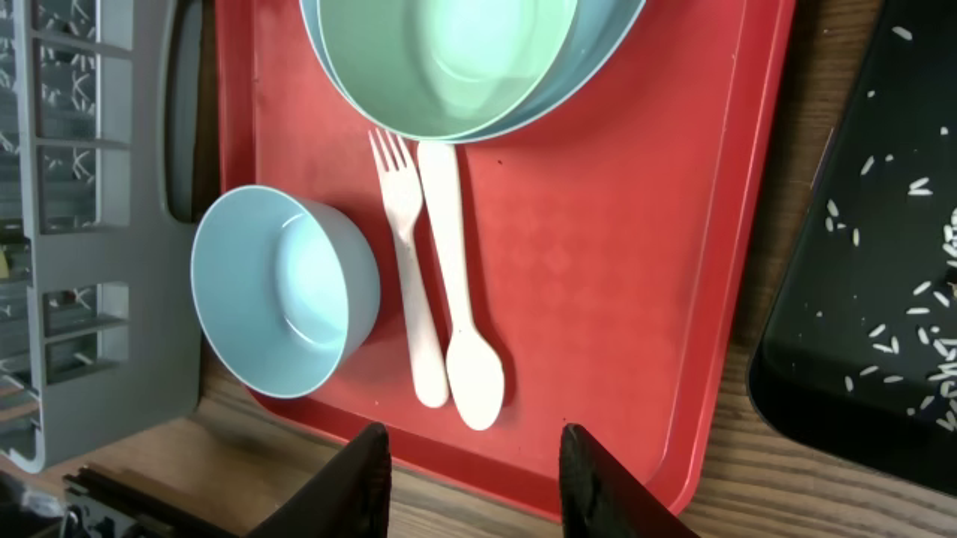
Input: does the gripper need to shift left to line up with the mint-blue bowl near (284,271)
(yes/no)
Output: Yes.
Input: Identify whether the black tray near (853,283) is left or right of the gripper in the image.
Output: Right.
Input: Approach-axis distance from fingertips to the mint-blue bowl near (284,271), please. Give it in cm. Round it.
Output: ~22cm.
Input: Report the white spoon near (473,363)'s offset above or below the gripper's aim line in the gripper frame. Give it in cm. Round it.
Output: 8cm down.
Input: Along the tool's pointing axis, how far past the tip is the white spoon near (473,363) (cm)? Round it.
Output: ~14cm.
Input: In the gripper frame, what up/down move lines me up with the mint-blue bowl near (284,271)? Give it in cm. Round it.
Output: 6cm down.
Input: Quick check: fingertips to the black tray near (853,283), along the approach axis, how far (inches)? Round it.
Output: ~4in.
